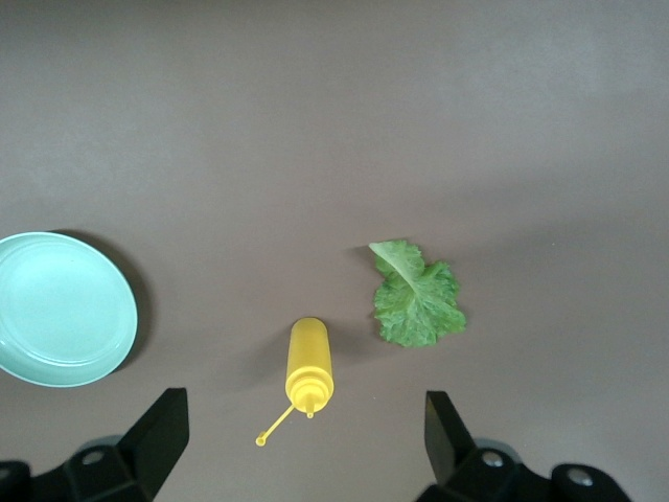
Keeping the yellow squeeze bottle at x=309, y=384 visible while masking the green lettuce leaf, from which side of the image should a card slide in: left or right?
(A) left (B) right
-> B
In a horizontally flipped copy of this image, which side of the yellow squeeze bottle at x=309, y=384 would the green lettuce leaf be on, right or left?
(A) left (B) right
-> A
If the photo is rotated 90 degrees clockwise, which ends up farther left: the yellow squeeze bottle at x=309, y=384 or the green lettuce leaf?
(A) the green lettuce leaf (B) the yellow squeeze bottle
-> B
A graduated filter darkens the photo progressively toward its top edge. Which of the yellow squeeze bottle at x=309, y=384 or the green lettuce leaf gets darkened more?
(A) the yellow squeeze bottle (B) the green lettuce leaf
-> B
